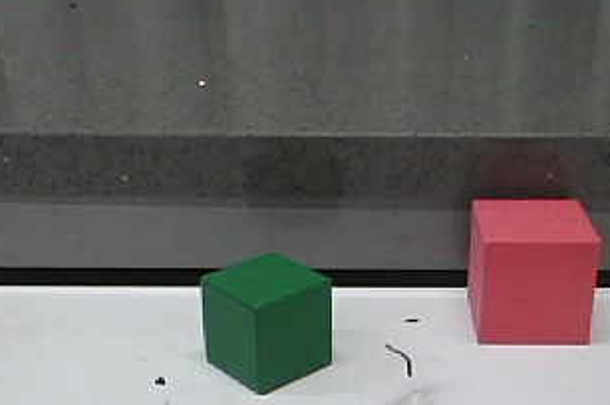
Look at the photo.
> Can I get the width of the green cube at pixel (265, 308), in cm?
6.4cm
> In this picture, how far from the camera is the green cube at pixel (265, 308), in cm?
46.0cm
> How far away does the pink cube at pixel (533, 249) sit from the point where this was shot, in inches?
19.4in
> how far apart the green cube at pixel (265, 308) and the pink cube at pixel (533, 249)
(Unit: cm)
14.1cm
